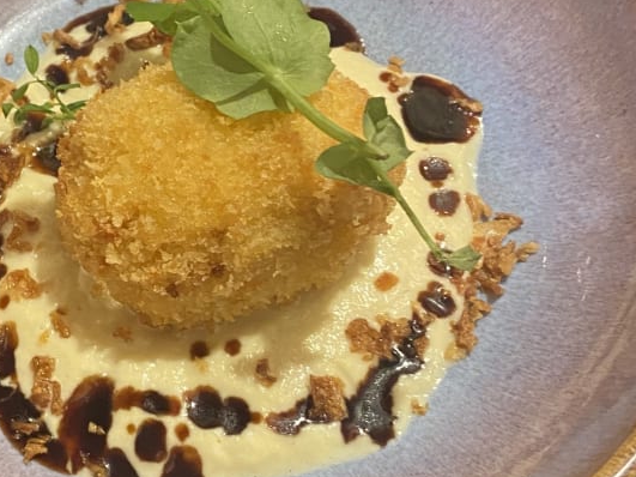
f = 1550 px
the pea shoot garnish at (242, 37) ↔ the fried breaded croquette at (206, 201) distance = 3.6 centimeters.
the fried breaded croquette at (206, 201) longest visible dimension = 7.1 centimeters.
